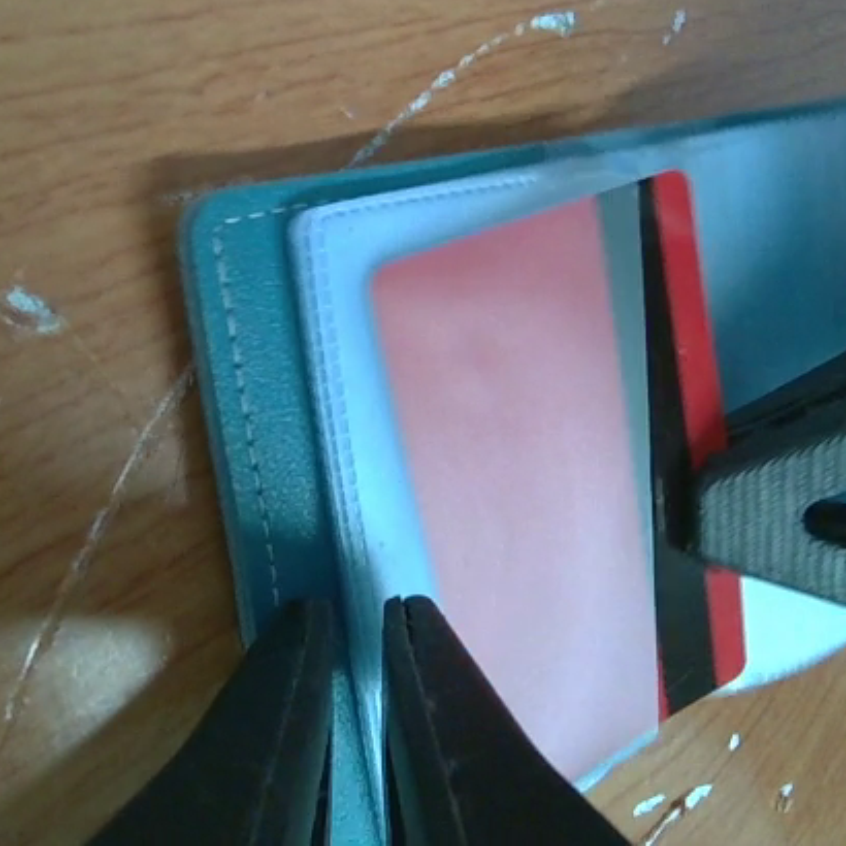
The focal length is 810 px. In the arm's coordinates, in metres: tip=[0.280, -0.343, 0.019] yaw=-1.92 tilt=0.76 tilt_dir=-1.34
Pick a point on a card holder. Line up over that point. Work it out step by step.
Card holder: pixel (242, 393)
Where the gripper would land: (349, 646)
Offset right in the picture: about -0.012 m
Offset up in the picture: about 0.031 m
Picture right, in the arm's axes = (cos(yaw), sin(yaw)) = (cos(-1.92), sin(-1.92)) = (-0.342, -0.940)
Picture up, in the arm's axes = (-sin(yaw), cos(yaw)) = (0.940, -0.342)
Move = offset right * picture right + offset up * picture up = -0.012 * (-0.342, -0.940) + 0.031 * (0.940, -0.342) = (0.033, 0.001) m
New position = tip + move = (0.280, -0.343) + (0.033, 0.001) = (0.313, -0.342) m
Distance to move = sqrt(0.033^2 + 0.001^2) = 0.033 m
Lined up before moving (within 0.02 m)? 0.033 >= 0.02, so no
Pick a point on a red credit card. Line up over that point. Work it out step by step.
Red credit card: pixel (684, 331)
Where the gripper would land: (349, 646)
Offset right in the picture: about 0.055 m
Offset up in the picture: about 0.037 m
Picture right, in the arm's axes = (cos(yaw), sin(yaw)) = (cos(-1.92), sin(-1.92)) = (-0.342, -0.940)
Picture up, in the arm's axes = (-sin(yaw), cos(yaw)) = (0.940, -0.342)
Move = offset right * picture right + offset up * picture up = 0.055 * (-0.342, -0.940) + 0.037 * (0.940, -0.342) = (0.016, -0.064) m
New position = tip + move = (0.280, -0.343) + (0.016, -0.064) = (0.296, -0.407) m
Distance to move = sqrt(0.016^2 + (-0.064)^2) = 0.066 m
Lined up before moving (within 0.02 m)? 0.066 >= 0.02, so no
